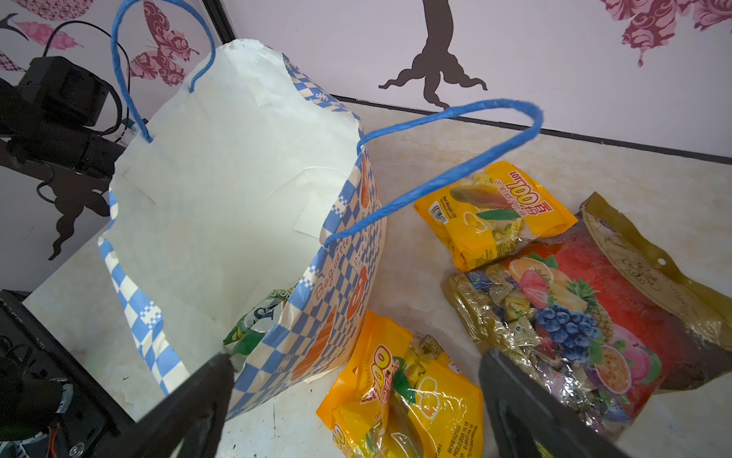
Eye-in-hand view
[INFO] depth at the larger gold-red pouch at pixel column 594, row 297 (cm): 29
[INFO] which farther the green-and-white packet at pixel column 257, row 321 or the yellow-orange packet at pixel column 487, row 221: yellow-orange packet
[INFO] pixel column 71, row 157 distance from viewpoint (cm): 27
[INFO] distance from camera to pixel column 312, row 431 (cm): 31
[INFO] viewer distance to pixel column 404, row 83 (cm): 63
